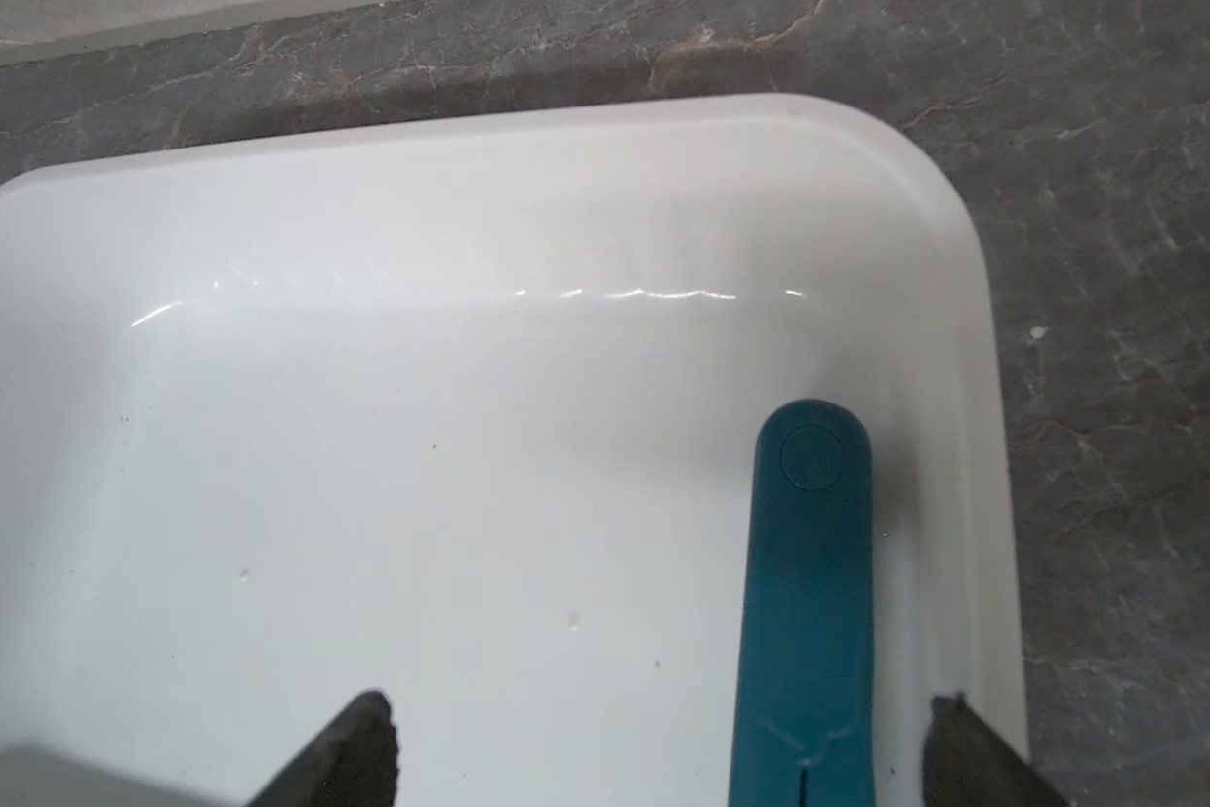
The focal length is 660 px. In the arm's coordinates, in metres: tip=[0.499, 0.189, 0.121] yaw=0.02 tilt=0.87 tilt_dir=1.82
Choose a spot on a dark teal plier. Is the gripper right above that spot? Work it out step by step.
Dark teal plier: pixel (802, 791)
Where the gripper would land: (747, 685)
Gap right in the picture ≈ 0.012 m
Gap up in the picture ≈ -0.020 m
Picture right, in the arm's axes = (cos(yaw), sin(yaw)) = (cos(0.02), sin(0.02)) = (1.000, 0.020)
Picture up, in the arm's axes = (-sin(yaw), cos(yaw)) = (-0.020, 1.000)
Move = gap right × picture right + gap up × picture up = 0.012 × (1.000, 0.020) + (-0.020) × (-0.020, 1.000) = (0.012, -0.020) m
New position = tip + move = (0.499, 0.189) + (0.012, -0.020) = (0.511, 0.169) m
Length of the move = √(0.012² + (-0.020)²) = 0.023 m
Lined up (within 0.02 m)? 0.023 ≥ 0.02, so no
